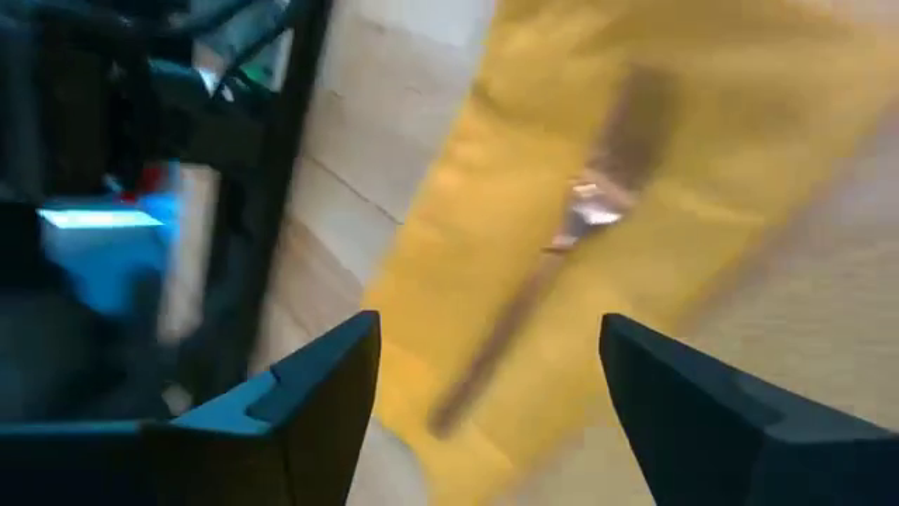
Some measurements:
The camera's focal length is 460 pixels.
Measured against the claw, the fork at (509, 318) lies right.
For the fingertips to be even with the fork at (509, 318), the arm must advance 6.7 centimeters.
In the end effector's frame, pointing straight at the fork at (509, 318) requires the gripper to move down.
